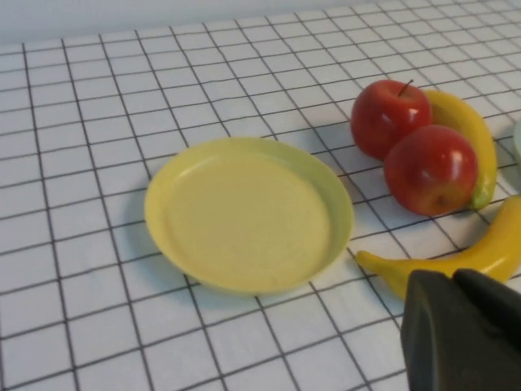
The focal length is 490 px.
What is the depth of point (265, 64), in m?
0.65
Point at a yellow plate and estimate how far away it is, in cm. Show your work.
Pixel: (248, 213)
Endpoints: (145, 215), (353, 215)
Apparent span = 353 − 145 = 208 px
True span ≈ 18.5 cm
Distance from the camera = focal length × true span ÷ apparent span = 490 × 18.5 ÷ 208 = 43.6 cm
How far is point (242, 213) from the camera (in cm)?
46.0
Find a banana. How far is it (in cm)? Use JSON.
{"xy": [494, 256], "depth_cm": 39.2}
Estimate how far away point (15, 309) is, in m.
0.39
